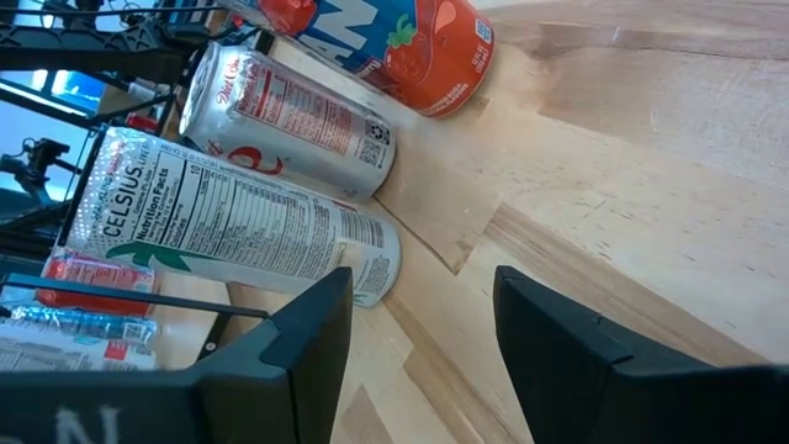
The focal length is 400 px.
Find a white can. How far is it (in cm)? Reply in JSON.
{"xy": [181, 213], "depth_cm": 16.5}
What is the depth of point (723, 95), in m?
0.136
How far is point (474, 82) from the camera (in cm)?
22.0
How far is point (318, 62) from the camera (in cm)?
44.3
